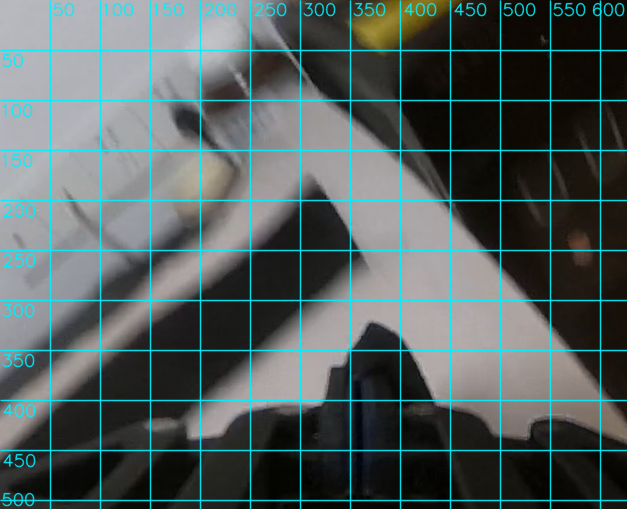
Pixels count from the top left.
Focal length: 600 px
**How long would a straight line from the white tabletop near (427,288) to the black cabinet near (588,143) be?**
About 0.184m, straight-line.

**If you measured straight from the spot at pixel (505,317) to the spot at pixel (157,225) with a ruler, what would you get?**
It's about 0.451m.

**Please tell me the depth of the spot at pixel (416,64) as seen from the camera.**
About 0.336m.

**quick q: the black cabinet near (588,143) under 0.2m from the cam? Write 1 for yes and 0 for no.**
0

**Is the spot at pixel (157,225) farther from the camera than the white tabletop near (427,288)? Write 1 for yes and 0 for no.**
1

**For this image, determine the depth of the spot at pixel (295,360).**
That's 0.436m.

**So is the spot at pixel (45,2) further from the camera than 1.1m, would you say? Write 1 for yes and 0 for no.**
0

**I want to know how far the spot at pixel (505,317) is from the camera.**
Roughly 0.359m.

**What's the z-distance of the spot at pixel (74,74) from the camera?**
I'd estimate 0.579m.

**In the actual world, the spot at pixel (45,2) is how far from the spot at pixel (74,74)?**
Roughly 0.085m.

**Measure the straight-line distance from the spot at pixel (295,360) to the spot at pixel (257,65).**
~0.261m

